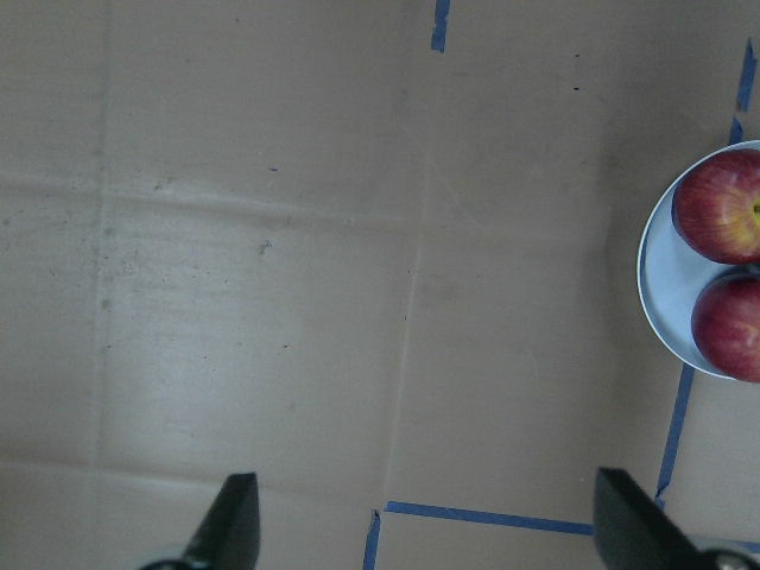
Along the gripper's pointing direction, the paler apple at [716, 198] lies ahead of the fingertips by 210 mm.
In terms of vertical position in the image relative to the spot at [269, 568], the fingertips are further up.
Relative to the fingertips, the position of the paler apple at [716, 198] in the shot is higher.
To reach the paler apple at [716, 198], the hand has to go right.
